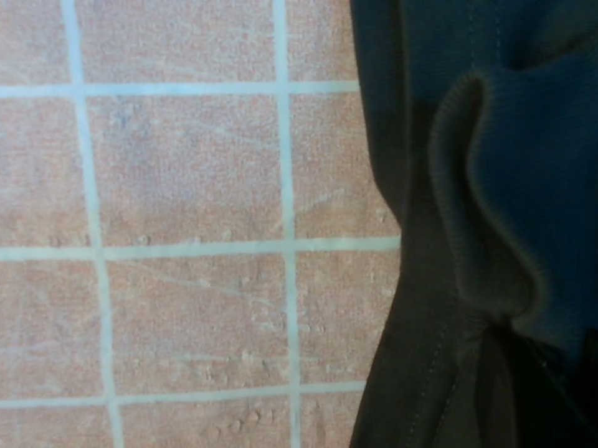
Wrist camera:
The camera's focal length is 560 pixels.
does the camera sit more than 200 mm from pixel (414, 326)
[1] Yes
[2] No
[2]
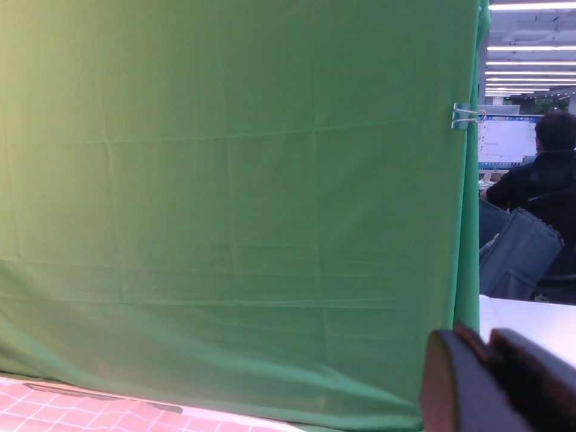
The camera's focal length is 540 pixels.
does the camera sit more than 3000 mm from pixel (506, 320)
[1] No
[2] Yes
[1]
